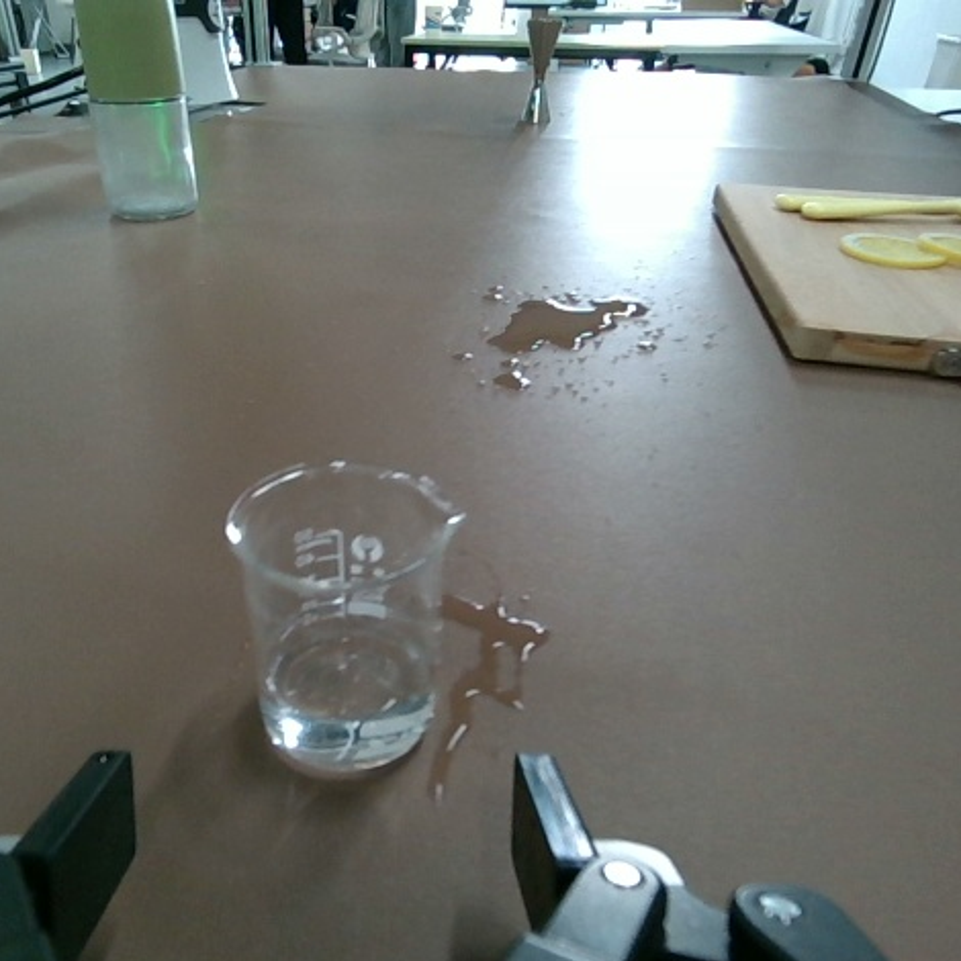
**How far ahead along the tool axis is the spill at (510, 634) from the TCP in centimetres?**
6.3 cm.

**Before grasping, in my camera's picture, do I need to go up or down to point straight at the wooden cutting board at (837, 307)?**
Up.

**lateral offset of the spill at (510, 634) from the gripper fingers in centimetres?**
Right by 4.8 cm.

**Can you tell me the distance from the gripper's fingers to the cup at (338, 542) in centimetres?**
7.9 cm.

**Project the fingertip-to-wooden cutting board vector onto the approach axis: how long is it in centimetres?**
25.0 cm.

**Where's the wooden cutting board relative to the claw, left or right?**
Right.

